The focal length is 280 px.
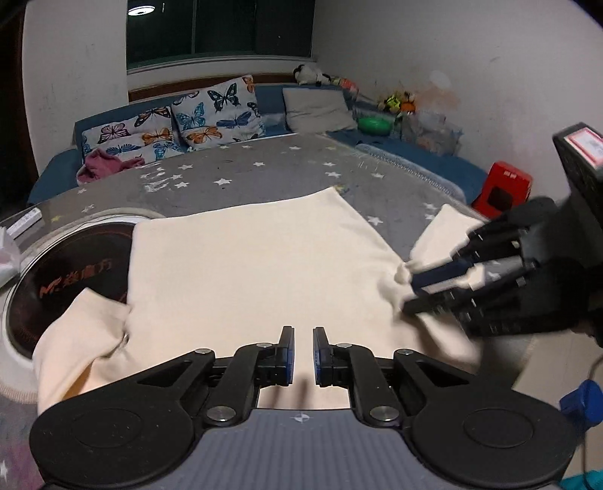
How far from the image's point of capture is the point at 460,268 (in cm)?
19.6

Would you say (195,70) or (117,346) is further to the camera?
(195,70)

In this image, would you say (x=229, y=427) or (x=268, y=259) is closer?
(x=229, y=427)

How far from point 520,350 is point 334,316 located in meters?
0.195

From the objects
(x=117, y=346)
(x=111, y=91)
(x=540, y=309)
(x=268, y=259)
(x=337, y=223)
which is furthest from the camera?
(x=111, y=91)

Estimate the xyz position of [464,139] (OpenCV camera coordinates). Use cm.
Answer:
(122.7, -95.8, 172.7)

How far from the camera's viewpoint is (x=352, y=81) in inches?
91.31

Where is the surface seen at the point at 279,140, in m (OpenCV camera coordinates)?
(-0.061, -0.312, 0.652)

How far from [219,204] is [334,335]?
26.1 centimetres

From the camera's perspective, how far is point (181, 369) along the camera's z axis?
8.4 cm

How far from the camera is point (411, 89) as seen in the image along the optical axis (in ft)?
6.181

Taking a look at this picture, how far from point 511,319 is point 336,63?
121.96 inches

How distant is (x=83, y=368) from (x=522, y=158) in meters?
2.259

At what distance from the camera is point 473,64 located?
1367 mm

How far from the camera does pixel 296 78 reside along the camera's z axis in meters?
2.100

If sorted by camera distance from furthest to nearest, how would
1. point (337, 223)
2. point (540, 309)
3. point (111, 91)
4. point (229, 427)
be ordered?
point (111, 91) > point (337, 223) > point (540, 309) > point (229, 427)

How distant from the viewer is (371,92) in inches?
87.19

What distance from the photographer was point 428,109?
185.4 cm

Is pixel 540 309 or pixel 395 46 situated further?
pixel 395 46

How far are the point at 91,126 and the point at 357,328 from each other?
1922 mm

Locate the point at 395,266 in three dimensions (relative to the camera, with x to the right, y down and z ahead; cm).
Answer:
(9.6, 0.1, 28.3)

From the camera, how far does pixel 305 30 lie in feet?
7.637

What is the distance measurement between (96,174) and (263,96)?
1.339 meters
